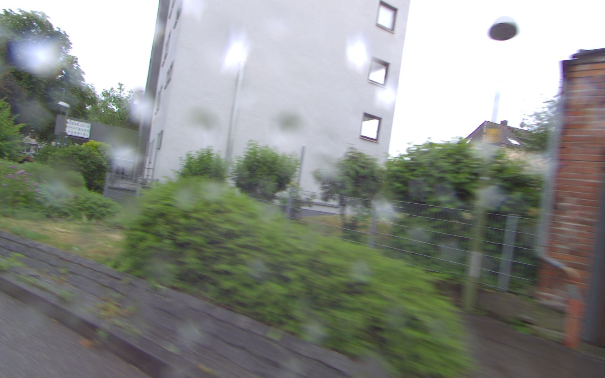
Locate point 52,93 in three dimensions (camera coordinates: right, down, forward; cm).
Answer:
(-2651, -976, 3617)

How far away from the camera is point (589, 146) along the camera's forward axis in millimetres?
4282

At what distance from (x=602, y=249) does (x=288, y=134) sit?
12.1m

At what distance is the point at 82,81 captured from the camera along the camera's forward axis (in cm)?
4074

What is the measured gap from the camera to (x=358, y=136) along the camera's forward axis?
16884 mm

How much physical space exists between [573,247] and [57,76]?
44.9 metres

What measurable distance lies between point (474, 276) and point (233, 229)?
351 centimetres

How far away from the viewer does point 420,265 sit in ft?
18.6

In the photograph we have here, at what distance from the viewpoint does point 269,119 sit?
14659 mm

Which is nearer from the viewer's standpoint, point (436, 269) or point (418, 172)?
point (436, 269)

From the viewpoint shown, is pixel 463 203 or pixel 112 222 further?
pixel 112 222

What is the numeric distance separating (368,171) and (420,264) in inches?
89.8

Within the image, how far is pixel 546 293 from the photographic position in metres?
4.42

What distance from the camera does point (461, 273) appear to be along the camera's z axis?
16.9 ft

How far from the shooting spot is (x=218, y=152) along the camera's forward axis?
1377cm

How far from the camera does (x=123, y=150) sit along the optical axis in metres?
28.8

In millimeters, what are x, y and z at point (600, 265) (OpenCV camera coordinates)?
(3741, 932, 4279)

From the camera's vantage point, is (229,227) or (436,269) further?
(436,269)

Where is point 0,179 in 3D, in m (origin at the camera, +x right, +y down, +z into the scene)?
(-5.95, -0.19, 6.70)

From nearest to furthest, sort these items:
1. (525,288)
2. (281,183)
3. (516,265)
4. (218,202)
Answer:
(218,202) → (525,288) → (516,265) → (281,183)

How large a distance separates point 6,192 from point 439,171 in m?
8.15

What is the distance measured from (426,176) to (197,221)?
4.36 m

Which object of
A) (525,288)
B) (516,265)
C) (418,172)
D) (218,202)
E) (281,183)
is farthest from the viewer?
(281,183)
